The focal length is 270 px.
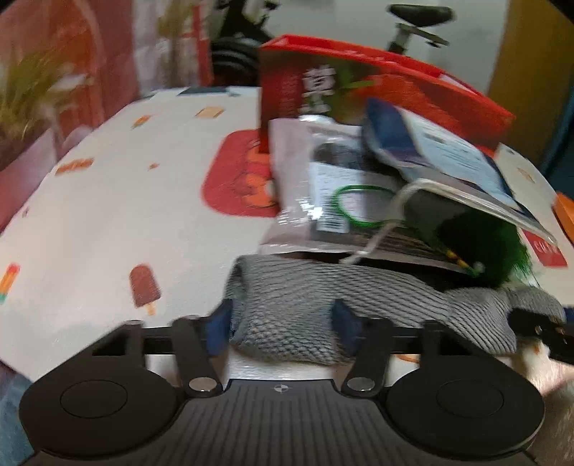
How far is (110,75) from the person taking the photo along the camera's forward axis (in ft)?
1.101

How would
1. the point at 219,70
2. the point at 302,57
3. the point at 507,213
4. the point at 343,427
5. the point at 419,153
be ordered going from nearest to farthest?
the point at 343,427, the point at 507,213, the point at 419,153, the point at 302,57, the point at 219,70

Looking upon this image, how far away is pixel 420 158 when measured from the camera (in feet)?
0.492

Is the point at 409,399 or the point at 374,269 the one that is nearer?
the point at 409,399

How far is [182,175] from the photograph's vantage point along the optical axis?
0.866ft

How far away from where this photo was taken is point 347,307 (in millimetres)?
120

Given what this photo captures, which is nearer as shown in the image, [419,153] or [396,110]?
[419,153]

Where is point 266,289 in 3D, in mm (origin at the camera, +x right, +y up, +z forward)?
(-9, -25, 140)

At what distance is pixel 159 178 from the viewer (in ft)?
0.849

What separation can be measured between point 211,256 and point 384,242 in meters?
0.126

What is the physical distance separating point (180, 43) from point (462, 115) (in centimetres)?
66.6

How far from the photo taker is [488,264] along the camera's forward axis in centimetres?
16.0

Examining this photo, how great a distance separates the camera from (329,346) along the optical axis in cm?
13.4

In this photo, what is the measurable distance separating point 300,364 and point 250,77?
3.137ft

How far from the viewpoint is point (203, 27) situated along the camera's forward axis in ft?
1.962

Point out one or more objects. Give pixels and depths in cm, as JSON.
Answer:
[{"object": "grey knitted cloth", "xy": [305, 298], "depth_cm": 14.1}]

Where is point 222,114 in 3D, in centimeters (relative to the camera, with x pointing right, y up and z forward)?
(-9.5, 20.0, 38.0)

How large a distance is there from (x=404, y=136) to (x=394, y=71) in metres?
0.101
